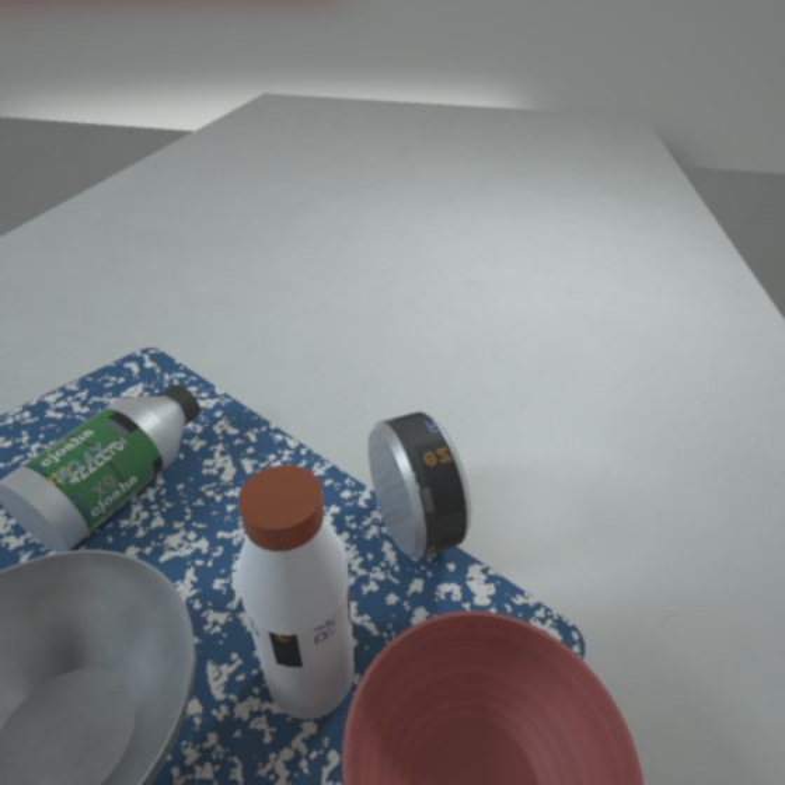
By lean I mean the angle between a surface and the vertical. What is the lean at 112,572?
21 deg

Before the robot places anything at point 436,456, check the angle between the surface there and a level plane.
23 deg

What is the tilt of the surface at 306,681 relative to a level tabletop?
90 deg

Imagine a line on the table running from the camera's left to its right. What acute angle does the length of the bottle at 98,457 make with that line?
62 deg

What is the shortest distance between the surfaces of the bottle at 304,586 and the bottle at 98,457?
13.7 centimeters

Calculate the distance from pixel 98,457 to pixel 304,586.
19.9 centimeters

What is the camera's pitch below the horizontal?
39 deg

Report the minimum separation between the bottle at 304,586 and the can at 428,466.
5.3 centimeters

